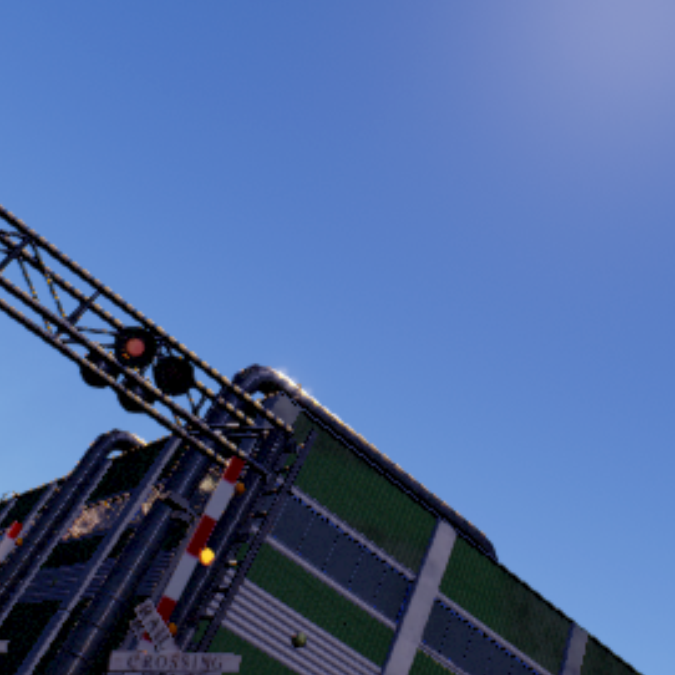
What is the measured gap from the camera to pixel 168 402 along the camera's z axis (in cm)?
1417

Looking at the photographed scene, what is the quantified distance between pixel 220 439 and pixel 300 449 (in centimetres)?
167

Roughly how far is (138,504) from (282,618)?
9.03 m

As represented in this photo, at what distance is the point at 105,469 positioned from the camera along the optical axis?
4042 cm

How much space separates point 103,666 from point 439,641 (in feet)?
37.4

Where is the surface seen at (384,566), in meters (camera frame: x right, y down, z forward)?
(1.85, 8.03, 28.92)

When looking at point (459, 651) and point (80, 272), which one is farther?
point (459, 651)

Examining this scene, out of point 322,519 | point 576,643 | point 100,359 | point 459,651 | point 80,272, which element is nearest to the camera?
point 80,272

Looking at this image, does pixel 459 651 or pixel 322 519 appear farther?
pixel 459 651

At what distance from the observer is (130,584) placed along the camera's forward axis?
2470 centimetres

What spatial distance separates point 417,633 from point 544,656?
6.66 meters

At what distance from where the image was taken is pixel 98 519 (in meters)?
36.4

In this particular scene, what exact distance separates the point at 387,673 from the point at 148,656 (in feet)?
57.3

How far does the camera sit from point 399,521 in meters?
29.6

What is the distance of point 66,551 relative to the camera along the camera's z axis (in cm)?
3638

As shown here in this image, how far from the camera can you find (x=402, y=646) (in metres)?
28.1

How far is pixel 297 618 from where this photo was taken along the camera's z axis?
26496 mm

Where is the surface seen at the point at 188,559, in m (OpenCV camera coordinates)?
(-2.16, 3.33, 12.79)

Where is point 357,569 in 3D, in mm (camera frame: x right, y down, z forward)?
(872, 7903, 28285)

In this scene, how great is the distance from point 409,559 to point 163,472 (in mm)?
10467

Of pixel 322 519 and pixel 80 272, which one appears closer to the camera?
pixel 80 272

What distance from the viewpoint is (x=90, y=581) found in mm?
31016

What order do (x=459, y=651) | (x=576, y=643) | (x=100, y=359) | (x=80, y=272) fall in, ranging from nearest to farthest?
(x=80, y=272) → (x=100, y=359) → (x=459, y=651) → (x=576, y=643)
